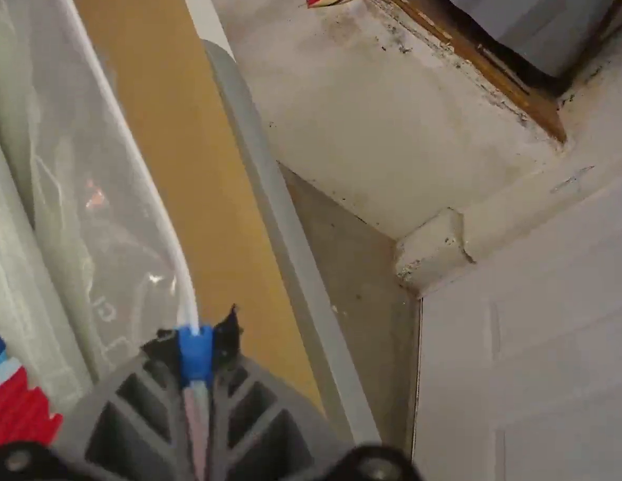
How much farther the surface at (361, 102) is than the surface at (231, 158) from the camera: 110 centimeters.
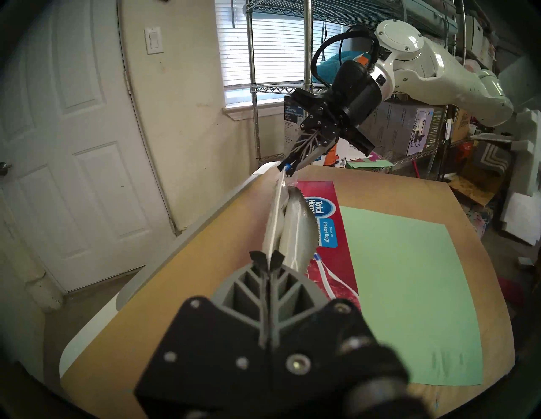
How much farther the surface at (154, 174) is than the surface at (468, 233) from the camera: 72 centimeters.
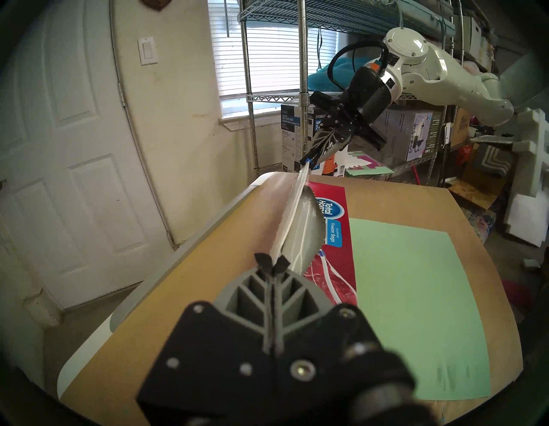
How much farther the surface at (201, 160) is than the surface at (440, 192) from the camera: 60 centimeters.
